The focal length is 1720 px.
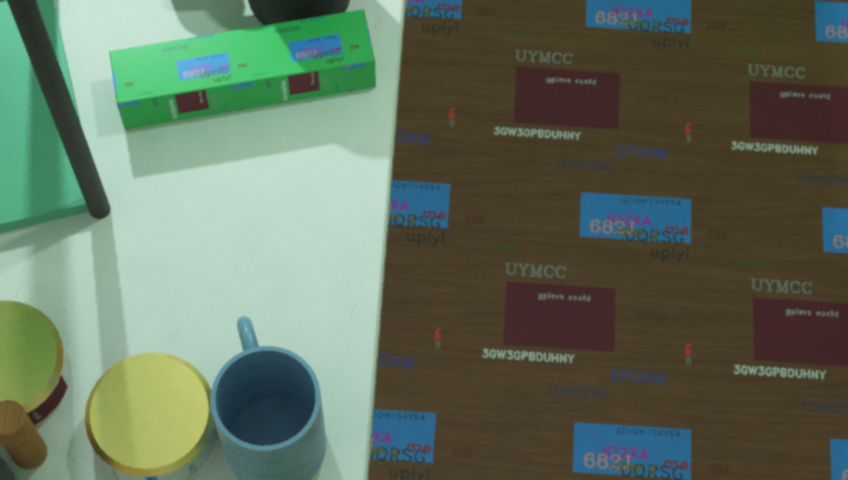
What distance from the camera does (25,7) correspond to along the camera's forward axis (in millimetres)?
956

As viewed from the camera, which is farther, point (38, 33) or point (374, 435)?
point (374, 435)

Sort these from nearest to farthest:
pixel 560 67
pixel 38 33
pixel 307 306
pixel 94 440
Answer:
pixel 38 33, pixel 94 440, pixel 307 306, pixel 560 67

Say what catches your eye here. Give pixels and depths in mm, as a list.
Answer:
- cylinder (21, 436): 1079 mm
- mug (268, 412): 1151 mm

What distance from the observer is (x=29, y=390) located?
1.122 meters

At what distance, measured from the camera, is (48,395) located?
1126 millimetres

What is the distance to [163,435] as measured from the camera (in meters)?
1.111

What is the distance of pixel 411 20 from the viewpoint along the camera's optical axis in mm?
2165

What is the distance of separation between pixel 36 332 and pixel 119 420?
0.085 meters

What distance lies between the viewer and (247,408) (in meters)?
1.152

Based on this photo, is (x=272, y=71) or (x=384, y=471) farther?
(x=384, y=471)

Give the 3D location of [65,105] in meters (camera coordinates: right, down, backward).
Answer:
(-0.222, -0.083, -1.062)

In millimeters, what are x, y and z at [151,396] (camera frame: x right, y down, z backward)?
(-178, 102, -1122)

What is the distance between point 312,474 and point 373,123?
267 millimetres

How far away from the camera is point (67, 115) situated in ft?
3.520

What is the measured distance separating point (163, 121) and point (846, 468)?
40.17 inches

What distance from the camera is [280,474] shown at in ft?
3.592
